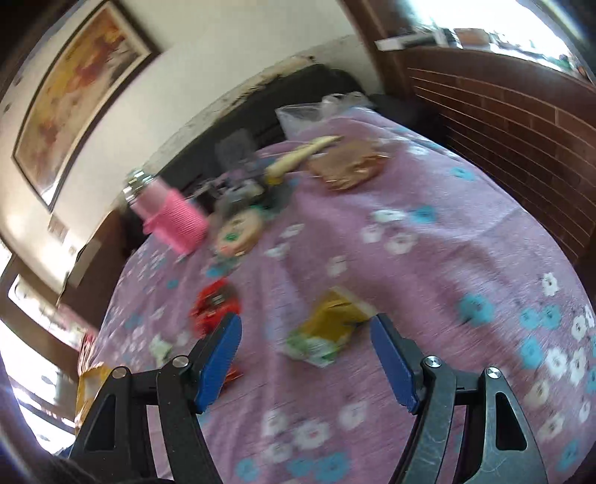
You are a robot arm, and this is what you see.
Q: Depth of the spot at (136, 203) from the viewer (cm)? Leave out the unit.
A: 30.2
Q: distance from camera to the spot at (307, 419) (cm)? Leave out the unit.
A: 13.7
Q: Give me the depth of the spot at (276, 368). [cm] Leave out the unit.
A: 17.5
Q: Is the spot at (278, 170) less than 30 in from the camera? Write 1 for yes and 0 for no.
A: 1
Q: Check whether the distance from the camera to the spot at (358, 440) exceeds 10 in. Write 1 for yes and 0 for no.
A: 0
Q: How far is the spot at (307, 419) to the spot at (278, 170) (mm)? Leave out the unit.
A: 344
